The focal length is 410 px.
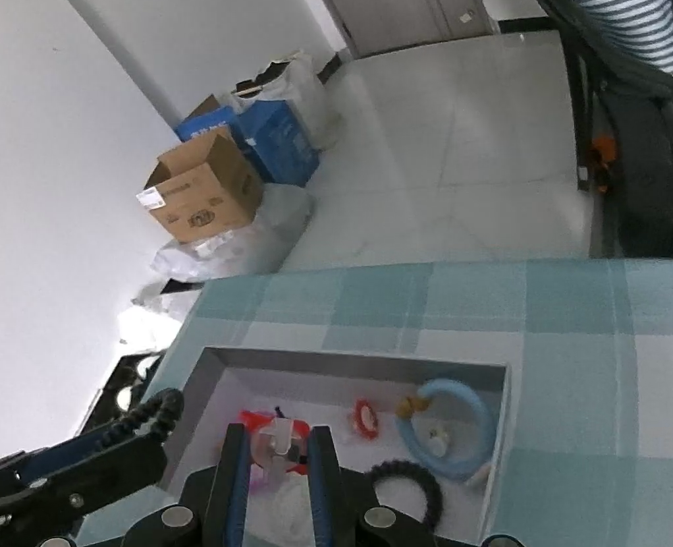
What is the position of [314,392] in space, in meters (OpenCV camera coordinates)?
(-0.013, 0.072, 0.239)

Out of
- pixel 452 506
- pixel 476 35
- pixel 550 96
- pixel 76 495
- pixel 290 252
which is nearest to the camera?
pixel 76 495

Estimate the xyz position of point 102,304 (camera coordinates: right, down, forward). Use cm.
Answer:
(-63.0, 7.0, 96.8)

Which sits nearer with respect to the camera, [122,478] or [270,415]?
[122,478]

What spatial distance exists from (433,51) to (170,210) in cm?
163.6

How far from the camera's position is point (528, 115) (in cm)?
117.0

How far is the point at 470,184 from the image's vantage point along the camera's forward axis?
1.031 meters

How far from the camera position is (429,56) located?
1.847 m

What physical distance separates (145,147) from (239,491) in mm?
1226

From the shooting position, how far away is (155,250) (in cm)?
112.4

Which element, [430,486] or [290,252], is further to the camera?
[290,252]

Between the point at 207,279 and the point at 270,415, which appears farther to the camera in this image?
the point at 207,279

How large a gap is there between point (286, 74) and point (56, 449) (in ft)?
4.476

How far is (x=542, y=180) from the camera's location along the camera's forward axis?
93.9 centimetres

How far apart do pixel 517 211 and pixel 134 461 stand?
0.955m

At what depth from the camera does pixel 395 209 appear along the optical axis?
107.5 centimetres

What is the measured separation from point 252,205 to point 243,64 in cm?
83.5

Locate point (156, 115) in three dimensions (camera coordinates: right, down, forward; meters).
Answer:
(-0.539, -0.514, 1.119)

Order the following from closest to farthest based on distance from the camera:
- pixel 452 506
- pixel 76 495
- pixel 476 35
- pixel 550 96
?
pixel 76 495 < pixel 452 506 < pixel 550 96 < pixel 476 35

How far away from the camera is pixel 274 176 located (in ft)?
3.992

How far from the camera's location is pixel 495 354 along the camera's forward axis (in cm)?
23.2

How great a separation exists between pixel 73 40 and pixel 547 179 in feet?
4.373

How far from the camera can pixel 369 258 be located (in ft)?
3.212
